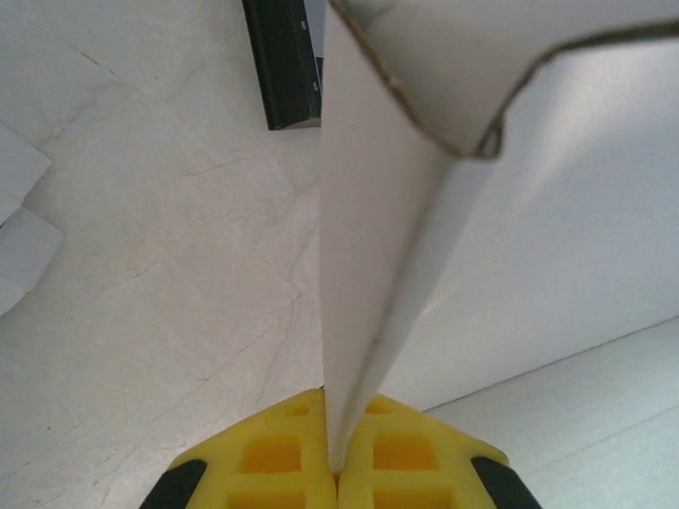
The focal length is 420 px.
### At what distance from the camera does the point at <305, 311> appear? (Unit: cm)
33.0

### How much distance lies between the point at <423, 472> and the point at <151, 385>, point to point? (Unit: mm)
217

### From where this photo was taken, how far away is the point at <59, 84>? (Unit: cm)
20.4

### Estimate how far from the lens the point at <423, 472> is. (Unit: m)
0.059

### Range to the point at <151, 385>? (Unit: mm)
237

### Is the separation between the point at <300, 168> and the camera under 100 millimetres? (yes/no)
no

